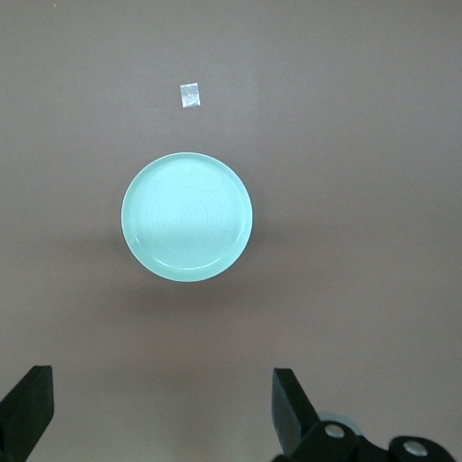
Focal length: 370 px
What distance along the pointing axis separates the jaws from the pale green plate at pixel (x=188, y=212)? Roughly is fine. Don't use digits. Thirty-eight centimetres
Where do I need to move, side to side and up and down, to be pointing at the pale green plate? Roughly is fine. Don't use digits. One centimetre to the right, six centimetres up
